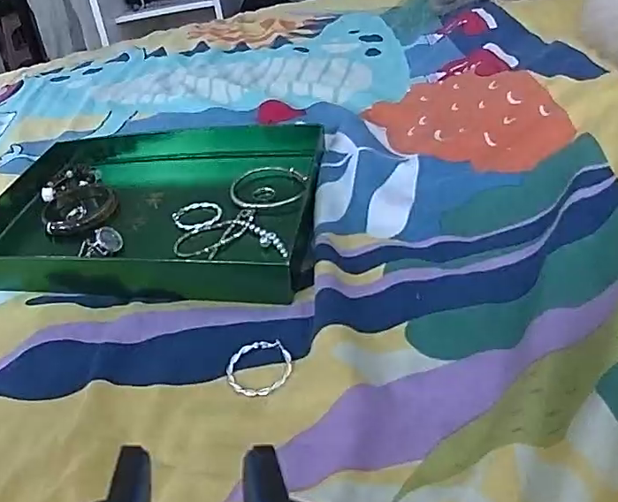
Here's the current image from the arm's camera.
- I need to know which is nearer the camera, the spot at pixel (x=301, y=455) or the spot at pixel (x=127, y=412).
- the spot at pixel (x=301, y=455)
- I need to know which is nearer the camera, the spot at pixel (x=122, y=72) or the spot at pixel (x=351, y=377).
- the spot at pixel (x=351, y=377)
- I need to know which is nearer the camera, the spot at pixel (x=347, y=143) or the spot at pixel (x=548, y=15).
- the spot at pixel (x=347, y=143)
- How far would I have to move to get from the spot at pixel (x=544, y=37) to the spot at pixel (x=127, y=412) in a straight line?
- 612 mm
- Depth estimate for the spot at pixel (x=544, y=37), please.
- 587 mm
